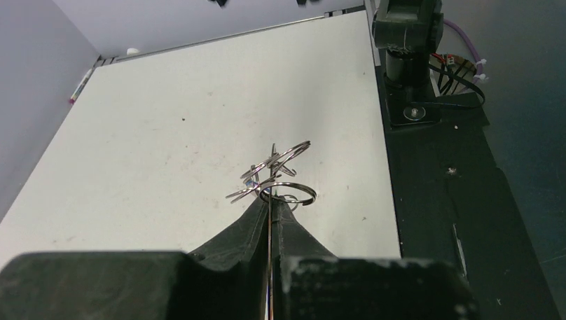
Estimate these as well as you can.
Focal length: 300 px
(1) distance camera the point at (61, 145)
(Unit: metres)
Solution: Close to 0.651m.
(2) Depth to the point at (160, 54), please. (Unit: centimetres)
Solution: About 75.6cm.
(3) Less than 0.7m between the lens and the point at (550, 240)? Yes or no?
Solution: Yes.
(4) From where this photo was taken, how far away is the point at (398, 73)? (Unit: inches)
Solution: Around 17.7in.
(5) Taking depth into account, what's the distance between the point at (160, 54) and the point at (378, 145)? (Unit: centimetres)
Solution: Close to 59.6cm.
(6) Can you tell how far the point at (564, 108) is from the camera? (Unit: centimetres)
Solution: About 39.5cm from the camera.
